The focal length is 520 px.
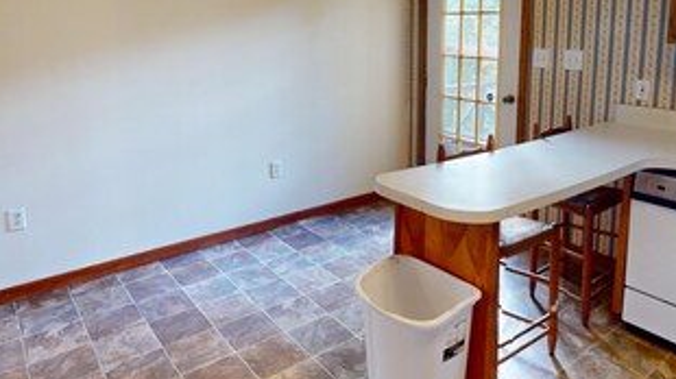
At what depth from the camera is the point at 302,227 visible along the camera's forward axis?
3751mm

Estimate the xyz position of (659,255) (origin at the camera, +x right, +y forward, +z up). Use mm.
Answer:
(1376, 2173, -273)

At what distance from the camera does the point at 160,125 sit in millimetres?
3104

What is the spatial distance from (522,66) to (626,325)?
1.57 m

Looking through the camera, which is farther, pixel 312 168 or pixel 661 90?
pixel 312 168

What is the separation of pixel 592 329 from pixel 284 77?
2.33 meters

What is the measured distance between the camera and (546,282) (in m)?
2.61

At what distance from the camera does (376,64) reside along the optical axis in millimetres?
3909

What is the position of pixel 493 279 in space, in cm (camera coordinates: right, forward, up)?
(50, 167, -27)

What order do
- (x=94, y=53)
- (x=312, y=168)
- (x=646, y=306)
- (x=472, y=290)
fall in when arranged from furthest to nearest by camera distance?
(x=312, y=168) → (x=94, y=53) → (x=646, y=306) → (x=472, y=290)

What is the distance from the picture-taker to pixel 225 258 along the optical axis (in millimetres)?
3347

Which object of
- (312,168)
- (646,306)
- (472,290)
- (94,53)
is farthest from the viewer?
(312,168)

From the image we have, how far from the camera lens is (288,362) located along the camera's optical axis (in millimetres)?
2382

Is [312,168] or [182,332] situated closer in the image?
[182,332]

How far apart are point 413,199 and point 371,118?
2.43 m

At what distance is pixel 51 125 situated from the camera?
2.79 meters

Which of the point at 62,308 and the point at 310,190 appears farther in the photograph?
the point at 310,190

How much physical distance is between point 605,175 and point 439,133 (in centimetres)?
213

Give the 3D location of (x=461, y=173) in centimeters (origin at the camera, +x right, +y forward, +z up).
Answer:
(47, 191, 7)

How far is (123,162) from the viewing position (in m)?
3.04

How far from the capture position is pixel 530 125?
10.5 feet

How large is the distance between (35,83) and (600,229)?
306cm

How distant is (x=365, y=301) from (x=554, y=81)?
2.03 meters
